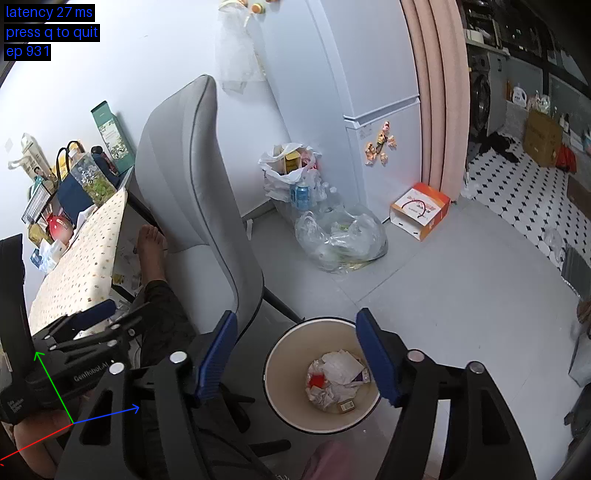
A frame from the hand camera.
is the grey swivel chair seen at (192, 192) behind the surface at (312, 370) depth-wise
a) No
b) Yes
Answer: a
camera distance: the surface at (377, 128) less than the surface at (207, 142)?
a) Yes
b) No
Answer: b
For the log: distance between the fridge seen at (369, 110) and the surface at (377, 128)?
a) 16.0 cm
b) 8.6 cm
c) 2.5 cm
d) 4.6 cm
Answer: b
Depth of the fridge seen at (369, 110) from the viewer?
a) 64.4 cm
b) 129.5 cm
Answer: a
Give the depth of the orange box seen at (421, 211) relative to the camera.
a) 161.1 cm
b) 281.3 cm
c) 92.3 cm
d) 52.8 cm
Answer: c
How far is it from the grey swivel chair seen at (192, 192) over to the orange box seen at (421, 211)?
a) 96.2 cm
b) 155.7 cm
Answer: a
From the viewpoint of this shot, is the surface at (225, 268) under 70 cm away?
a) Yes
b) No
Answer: a
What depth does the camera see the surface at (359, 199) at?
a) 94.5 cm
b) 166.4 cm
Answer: a
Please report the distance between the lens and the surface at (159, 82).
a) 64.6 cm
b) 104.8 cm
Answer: a
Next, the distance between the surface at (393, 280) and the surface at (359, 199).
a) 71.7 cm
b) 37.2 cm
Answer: b
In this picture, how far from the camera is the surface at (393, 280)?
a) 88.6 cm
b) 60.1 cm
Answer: a
